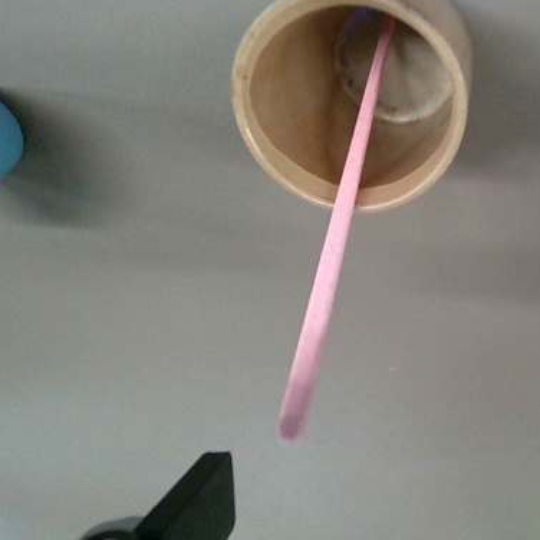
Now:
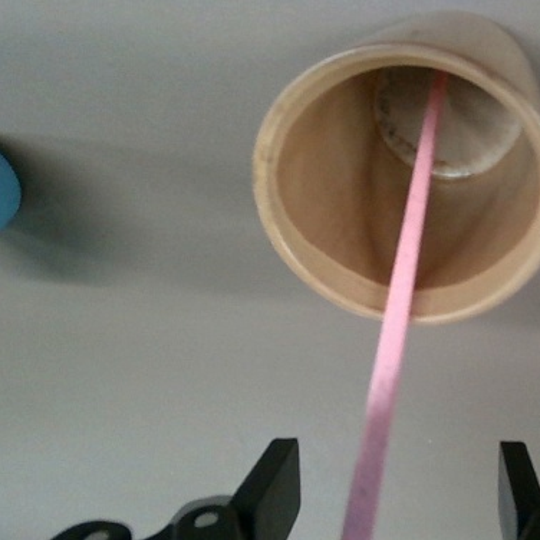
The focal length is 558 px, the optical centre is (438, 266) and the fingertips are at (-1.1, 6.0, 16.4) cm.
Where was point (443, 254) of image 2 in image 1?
[385, 168]
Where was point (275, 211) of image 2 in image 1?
[248, 120]
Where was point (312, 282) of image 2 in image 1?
[278, 178]
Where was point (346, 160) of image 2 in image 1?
[310, 97]
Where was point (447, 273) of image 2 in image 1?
[386, 178]
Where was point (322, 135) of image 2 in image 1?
[289, 71]
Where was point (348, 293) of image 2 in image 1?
[307, 188]
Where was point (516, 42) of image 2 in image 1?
[452, 4]
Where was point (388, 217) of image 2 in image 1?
[344, 143]
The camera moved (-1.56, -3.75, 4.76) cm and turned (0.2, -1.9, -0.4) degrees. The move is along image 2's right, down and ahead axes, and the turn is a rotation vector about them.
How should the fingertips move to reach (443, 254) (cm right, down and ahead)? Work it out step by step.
In image 1: (385, 168)
Lens distortion: small
Without the rotation = (385, 168) rotated by (-0.2, 1.9, 0.4) degrees = (404, 170)
Disparity in y = 170 - 254 = -84 px
Pixels from centre = 170 - 266 = -96 px
Depth = (focal length * move down - pixels from centre * move ahead) / disparity = (558 * (-3.75) - (-96) * 4.76) / (-84) = (-2092.5 - (-456.96)) / (-84) = -1635.54 / (-84) = 19.5 cm
Right of the camera = (x - centre x) * depth / focal length = (443 - 438) * 19.5 / 558 = 0.2 cm
Down from the camera = (y - centre y) * depth / focal length = (254 - 266) * 19.5 / 558 = -0.4 cm
Offset = (right, down, depth) - fingertips = (0.2, -0.4, 19.5) - (-1.1, 6.0, 16.4) = (1.3, -6.4, 3.1) cm
Between the fingers? no
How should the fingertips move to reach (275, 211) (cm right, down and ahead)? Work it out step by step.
In image 1: (248, 120)
Lens distortion: small
Without the rotation = (248, 120) rotated by (-0.2, 1.9, 0.4) degrees = (270, 122)
Disparity in y = 122 - 211 = -89 px
Pixels from centre = 122 - 266 = -144 px
Depth = (focal length * move down - pixels from centre * move ahead) / disparity = (558 * (-3.75) - (-144) * 4.76) / (-89) = (-2092.5 - (-685.44)) / (-89) = -1407.06 / (-89) = 15.8 cm
Right of the camera = (x - centre x) * depth / focal length = (275 - 438) * 15.8 / 558 = -4.6 cm
Down from the camera = (y - centre y) * depth / focal length = (211 - 266) * 15.8 / 558 = -1.6 cm
Offset = (right, down, depth) - fingertips = (-4.6, -1.6, 15.8) - (-1.1, 6.0, 16.4) = (-3.5, -7.6, -0.6) cm
Between the fingers? no
